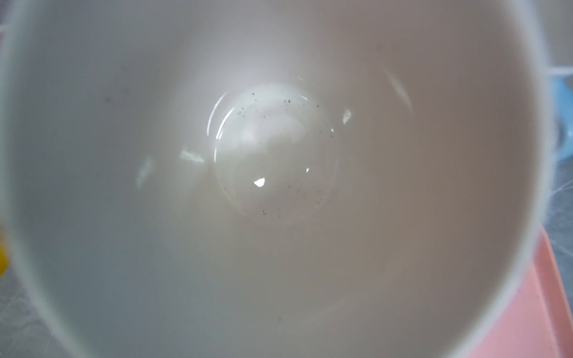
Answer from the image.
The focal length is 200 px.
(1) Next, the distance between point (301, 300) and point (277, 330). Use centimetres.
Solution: The distance is about 4.3 centimetres.
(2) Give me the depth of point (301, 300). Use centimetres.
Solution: It's 10.4 centimetres away.
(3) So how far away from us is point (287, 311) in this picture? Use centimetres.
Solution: Close to 7.1 centimetres.
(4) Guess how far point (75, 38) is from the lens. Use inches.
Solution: Maybe 2.0 inches.
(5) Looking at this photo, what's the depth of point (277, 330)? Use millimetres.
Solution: Approximately 65 millimetres.
